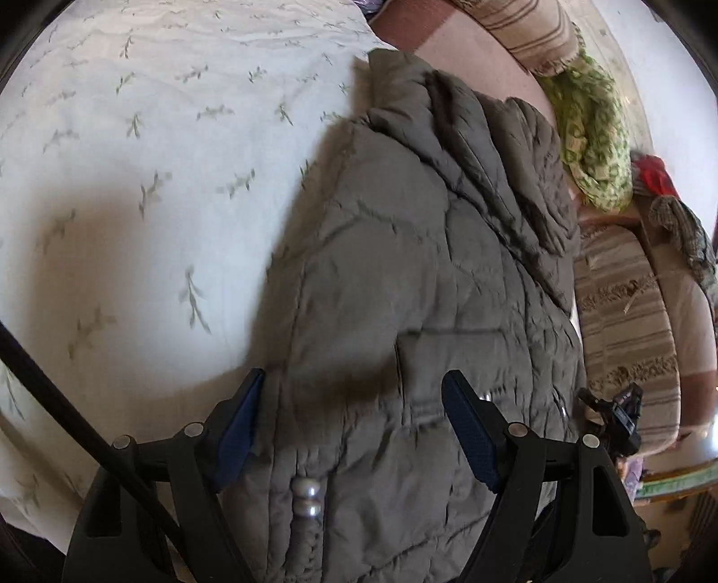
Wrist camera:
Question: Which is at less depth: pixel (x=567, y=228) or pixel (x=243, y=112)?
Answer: Pixel (x=243, y=112).

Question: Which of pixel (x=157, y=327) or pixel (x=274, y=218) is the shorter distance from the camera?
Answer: Pixel (x=157, y=327).

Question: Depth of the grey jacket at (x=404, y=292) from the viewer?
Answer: 148 mm.

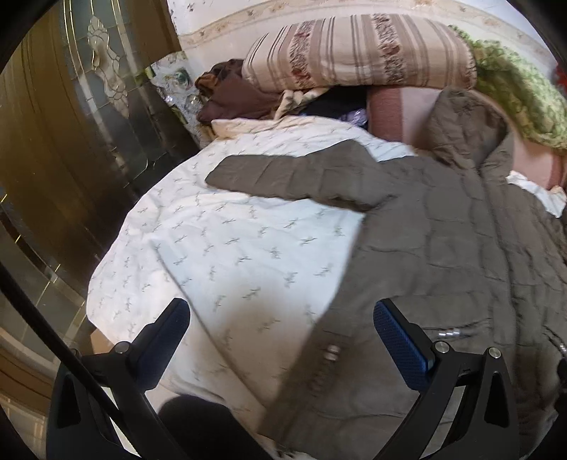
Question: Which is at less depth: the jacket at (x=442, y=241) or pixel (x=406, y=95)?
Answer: The jacket at (x=442, y=241).

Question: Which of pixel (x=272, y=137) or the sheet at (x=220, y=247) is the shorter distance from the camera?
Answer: The sheet at (x=220, y=247).

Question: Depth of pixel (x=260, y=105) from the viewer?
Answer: 601 mm.

